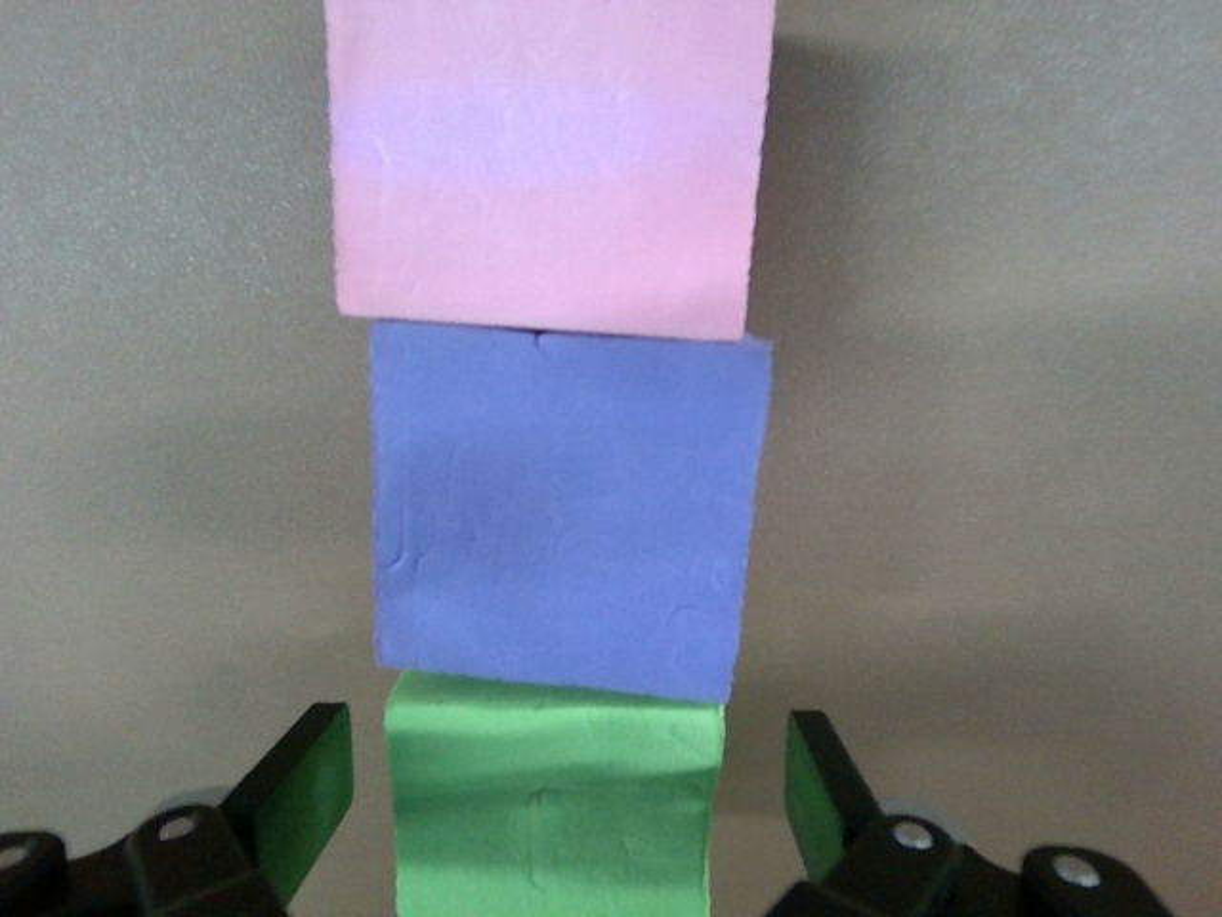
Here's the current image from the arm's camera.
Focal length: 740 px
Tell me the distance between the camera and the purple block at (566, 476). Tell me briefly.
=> 11.3 centimetres.
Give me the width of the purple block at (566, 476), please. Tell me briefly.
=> About 5.8 centimetres, judging by the image.
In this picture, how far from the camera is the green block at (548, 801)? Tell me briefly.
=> 12.9 centimetres or so.
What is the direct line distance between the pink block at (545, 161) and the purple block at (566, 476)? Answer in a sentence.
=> They're about 4.5 centimetres apart.
